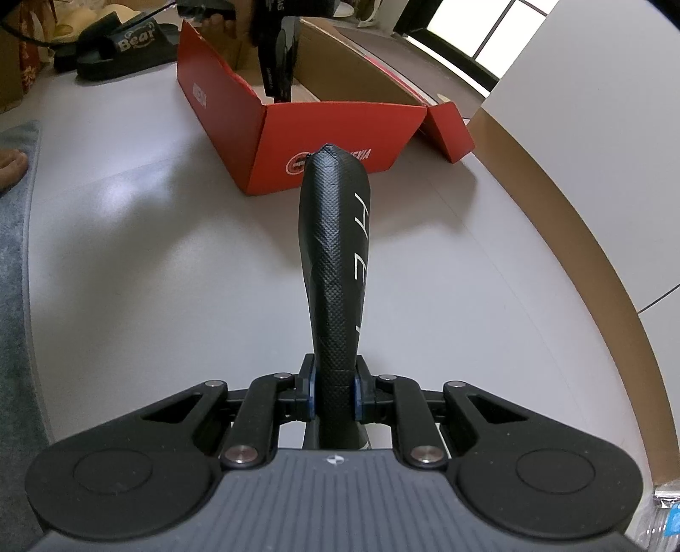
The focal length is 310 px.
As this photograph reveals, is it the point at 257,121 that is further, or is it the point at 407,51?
the point at 407,51

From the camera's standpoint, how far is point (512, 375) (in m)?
0.297

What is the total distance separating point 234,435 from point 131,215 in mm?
254

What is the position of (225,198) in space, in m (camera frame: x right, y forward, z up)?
(-0.103, 0.276, 0.077)

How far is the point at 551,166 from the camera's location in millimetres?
387

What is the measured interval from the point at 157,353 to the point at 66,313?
0.086 metres

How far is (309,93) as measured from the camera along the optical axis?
407 millimetres

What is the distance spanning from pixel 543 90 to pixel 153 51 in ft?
2.028

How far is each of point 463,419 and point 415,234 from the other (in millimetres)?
298

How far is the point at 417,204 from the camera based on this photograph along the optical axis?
1.220 feet

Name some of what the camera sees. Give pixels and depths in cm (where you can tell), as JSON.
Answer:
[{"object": "red box", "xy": [336, 140]}, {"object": "pale floor", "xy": [149, 255], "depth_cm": 22.3}, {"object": "folded shopping bag", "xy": [334, 238], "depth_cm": 9.8}]

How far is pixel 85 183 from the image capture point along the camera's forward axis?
0.744 feet

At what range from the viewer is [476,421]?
60mm

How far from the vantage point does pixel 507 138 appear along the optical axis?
0.435 meters

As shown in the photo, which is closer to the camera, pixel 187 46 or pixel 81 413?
pixel 81 413

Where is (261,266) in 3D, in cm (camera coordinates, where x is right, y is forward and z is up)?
(-6.1, 25.7, 1.2)

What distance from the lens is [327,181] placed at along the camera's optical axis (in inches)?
3.98

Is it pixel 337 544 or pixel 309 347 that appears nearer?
pixel 337 544
